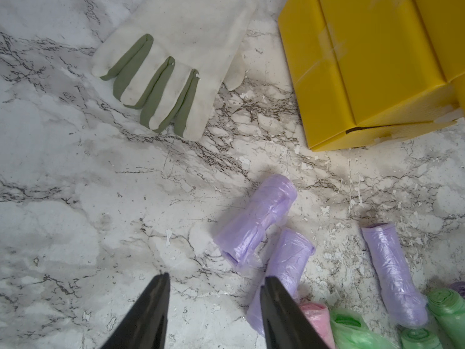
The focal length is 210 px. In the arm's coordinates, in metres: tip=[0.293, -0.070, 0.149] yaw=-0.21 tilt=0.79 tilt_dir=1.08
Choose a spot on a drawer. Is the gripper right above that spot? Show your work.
Drawer: pixel (381, 71)
Going straight down, the gripper lands at: (178, 254)
Offset right in the image ≈ 0.162 m
Offset up in the image ≈ 0.149 m
Image right, in the arm's axes = (cos(yaw), sin(yaw)) = (cos(-0.21), sin(-0.21)) = (0.978, -0.208)
Image up, in the arm's axes = (-sin(yaw), cos(yaw)) = (0.208, 0.978)
Move = offset right · image right + offset up · image up = 0.162 · (0.978, -0.208) + 0.149 · (0.208, 0.978) = (0.189, 0.112) m
Goal = tip + move = (0.293, -0.070) + (0.189, 0.112) = (0.482, 0.042) m
Distance to move = √(0.189² + 0.112²) = 0.220 m
Lined up (within 0.02 m)? 0.220 ≥ 0.02, so no
